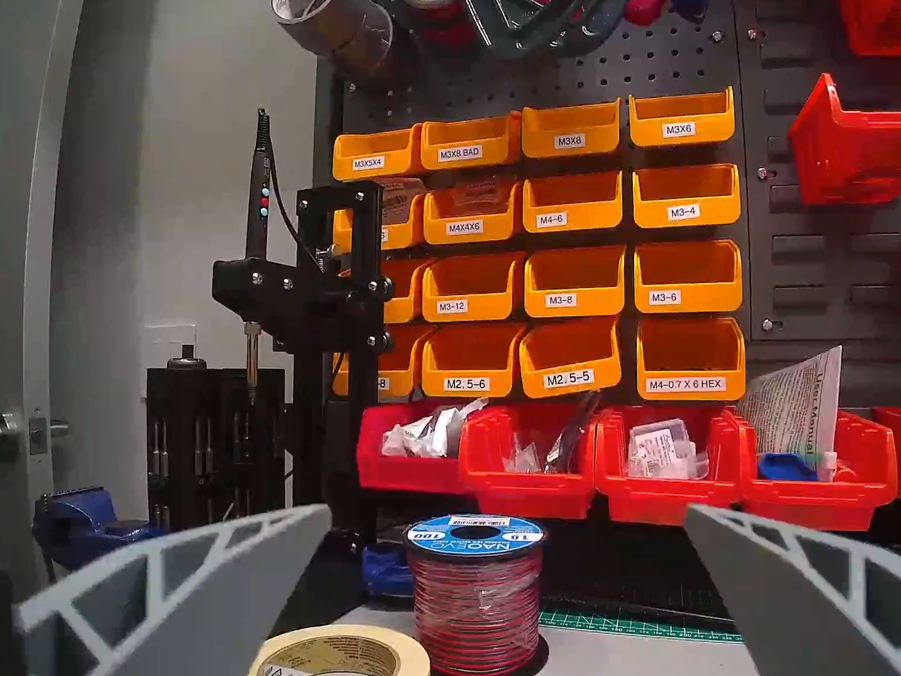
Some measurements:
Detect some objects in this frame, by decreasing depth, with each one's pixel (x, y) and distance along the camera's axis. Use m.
- yellow plastic bin: [488, 287]; 0.561 m
- yellow plastic bin: [473, 361]; 0.550 m
- yellow plastic bin: [589, 281]; 0.532 m
- yellow plastic bin: [591, 201]; 0.523 m
- yellow plastic bin: [672, 277]; 0.523 m
- yellow plastic bin: [574, 356]; 0.521 m
- yellow plastic bin: [705, 194]; 0.510 m
- yellow plastic bin: [686, 358]; 0.508 m
- yellow plastic bin: [594, 128]; 0.502 m
- yellow plastic bin: [705, 118]; 0.472 m
- red plastic bin: [486, 445]; 0.444 m
- red plastic bin: [726, 438]; 0.399 m
- red plastic bin: [867, 447]; 0.372 m

